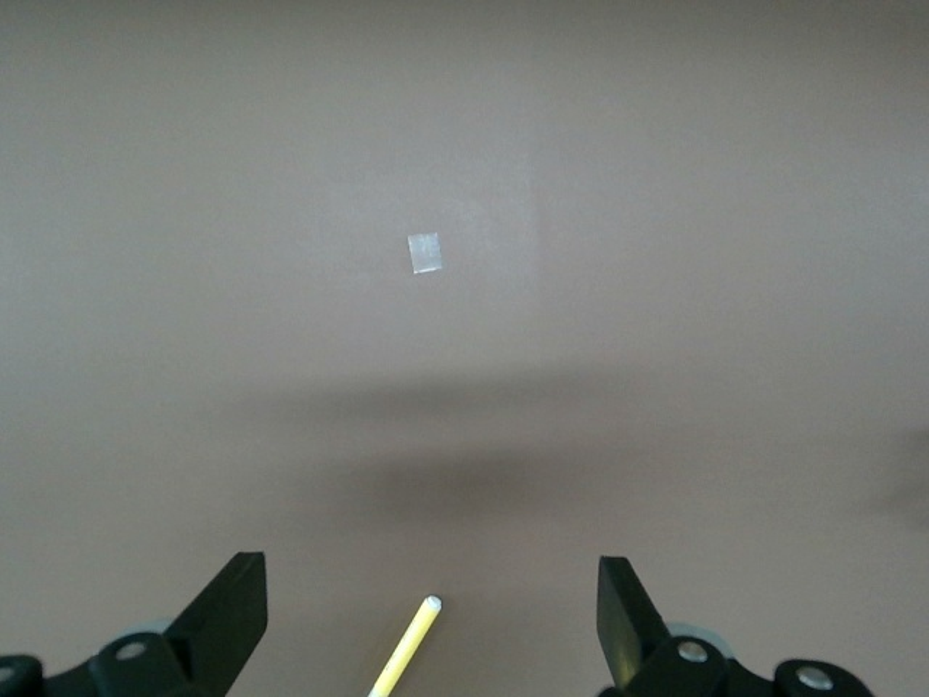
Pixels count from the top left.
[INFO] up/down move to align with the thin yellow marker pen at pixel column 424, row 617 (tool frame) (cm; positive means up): -19.1
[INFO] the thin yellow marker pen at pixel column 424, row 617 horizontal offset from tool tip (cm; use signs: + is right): -2.8
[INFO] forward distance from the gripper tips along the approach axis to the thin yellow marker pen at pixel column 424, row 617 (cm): 30.2
